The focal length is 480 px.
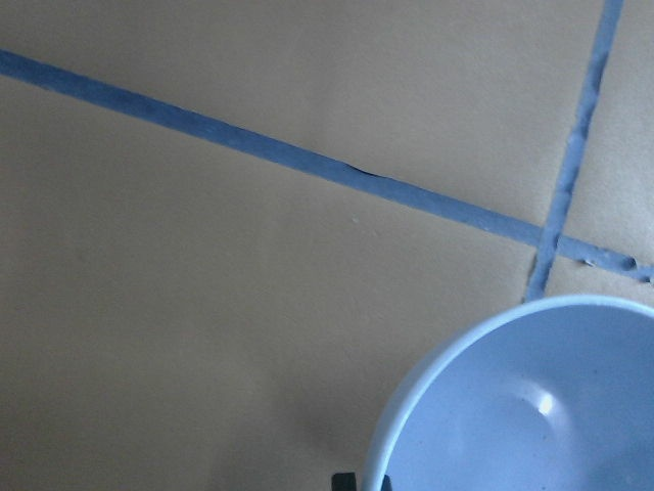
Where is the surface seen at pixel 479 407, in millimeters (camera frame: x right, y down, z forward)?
(60, 63, 189)

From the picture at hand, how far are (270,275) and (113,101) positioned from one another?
9.7 centimetres

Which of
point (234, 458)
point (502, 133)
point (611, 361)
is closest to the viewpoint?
point (611, 361)

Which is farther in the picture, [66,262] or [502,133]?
[502,133]

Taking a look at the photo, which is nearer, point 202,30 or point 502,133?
point 202,30

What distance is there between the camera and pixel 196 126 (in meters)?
0.202

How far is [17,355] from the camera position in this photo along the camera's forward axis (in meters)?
0.192

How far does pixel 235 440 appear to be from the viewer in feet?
0.670

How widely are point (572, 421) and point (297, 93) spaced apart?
7.05 inches

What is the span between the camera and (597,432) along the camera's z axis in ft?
0.623

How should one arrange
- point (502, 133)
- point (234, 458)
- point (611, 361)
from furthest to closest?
point (502, 133)
point (234, 458)
point (611, 361)

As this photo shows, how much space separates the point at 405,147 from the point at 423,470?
13.5cm

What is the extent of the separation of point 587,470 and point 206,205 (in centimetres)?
19.0

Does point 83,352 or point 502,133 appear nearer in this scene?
point 83,352

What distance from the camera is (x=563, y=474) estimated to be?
0.192m

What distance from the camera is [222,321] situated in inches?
7.97

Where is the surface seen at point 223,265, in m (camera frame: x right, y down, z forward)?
(-0.044, 0.007, 0.202)

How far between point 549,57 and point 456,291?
12.3 cm

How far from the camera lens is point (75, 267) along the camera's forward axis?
0.640 ft

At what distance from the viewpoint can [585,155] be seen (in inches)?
9.21

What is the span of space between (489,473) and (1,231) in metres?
0.218

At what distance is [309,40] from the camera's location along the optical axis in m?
0.211

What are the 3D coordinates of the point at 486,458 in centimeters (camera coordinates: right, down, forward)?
(6.3, 8.4, 18.9)
